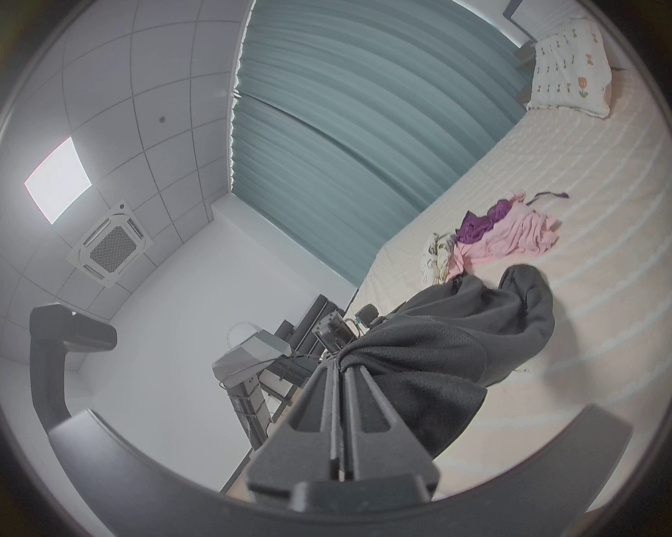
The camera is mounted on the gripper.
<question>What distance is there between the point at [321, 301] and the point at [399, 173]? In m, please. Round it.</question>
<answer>2.0 meters</answer>
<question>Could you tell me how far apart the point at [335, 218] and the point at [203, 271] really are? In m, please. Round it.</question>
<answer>2.2 meters</answer>
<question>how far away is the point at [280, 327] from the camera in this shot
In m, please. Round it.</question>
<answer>2.3 meters</answer>
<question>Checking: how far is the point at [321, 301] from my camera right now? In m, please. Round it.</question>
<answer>2.7 meters</answer>
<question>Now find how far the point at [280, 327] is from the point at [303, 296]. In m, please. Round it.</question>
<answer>0.7 meters</answer>
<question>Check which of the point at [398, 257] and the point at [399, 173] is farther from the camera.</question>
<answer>the point at [399, 173]</answer>
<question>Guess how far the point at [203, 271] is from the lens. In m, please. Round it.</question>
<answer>2.5 meters</answer>
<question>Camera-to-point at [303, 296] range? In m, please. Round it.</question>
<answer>2.9 meters</answer>
